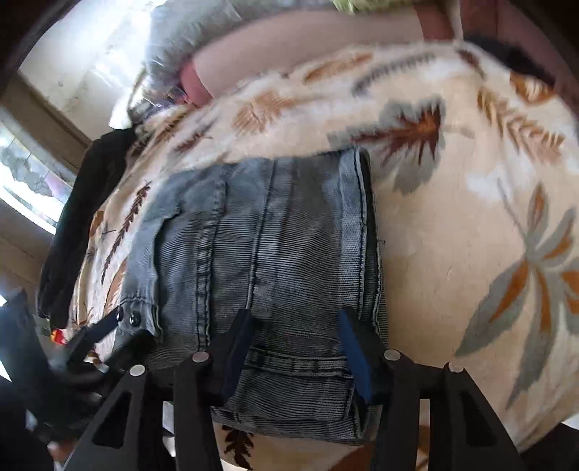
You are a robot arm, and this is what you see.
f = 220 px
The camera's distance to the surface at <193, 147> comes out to 344 mm.
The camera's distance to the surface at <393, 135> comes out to 177 mm.
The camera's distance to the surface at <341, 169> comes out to 135 mm.
